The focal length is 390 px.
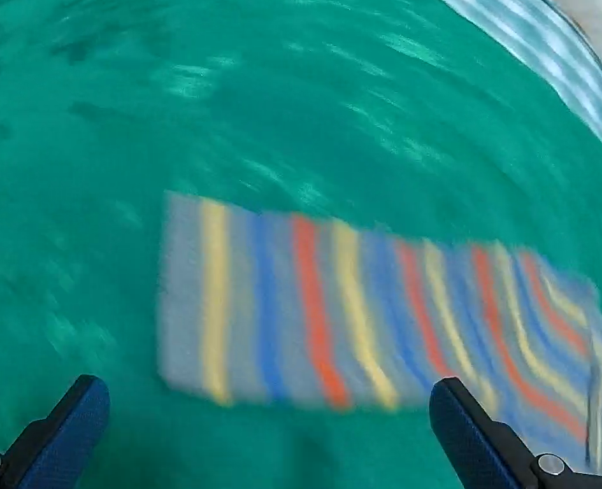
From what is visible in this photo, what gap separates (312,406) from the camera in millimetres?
164

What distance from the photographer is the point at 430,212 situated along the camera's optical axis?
26.6 cm

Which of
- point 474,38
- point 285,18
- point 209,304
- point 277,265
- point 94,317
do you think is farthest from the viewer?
point 474,38

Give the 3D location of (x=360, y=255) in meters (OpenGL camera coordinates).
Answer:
(0.033, -0.006, -0.217)

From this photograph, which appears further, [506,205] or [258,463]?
[506,205]

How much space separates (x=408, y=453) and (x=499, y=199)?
0.248 meters

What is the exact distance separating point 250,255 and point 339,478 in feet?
0.370

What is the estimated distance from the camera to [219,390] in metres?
0.150

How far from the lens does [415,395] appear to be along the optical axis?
0.630ft

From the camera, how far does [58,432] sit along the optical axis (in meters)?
0.073

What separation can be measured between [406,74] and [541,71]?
799mm

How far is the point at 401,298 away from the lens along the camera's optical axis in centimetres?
21.7

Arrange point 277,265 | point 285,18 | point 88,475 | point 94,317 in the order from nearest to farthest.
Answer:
point 88,475 → point 94,317 → point 277,265 → point 285,18

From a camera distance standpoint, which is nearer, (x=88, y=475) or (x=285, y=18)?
(x=88, y=475)

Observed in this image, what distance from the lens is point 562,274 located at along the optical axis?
331 millimetres

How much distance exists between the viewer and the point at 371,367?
18.7cm

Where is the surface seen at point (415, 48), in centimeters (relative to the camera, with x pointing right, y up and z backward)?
(14.1, 23.5, -41.7)

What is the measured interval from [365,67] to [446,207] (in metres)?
0.150

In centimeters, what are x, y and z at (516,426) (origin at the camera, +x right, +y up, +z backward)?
(14.7, -11.8, -21.3)

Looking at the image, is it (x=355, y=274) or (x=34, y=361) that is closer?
(x=34, y=361)

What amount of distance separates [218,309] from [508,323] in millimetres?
210

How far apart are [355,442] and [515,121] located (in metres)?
0.486

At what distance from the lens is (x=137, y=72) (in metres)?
0.211
